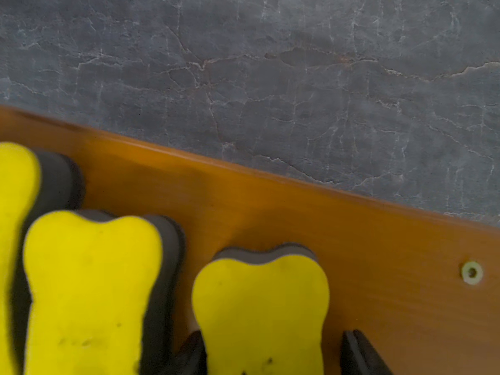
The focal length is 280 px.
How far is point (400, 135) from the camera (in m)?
0.245
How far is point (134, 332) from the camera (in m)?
0.076
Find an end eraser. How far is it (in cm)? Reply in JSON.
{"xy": [264, 336], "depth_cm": 7.7}
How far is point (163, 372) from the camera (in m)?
0.076
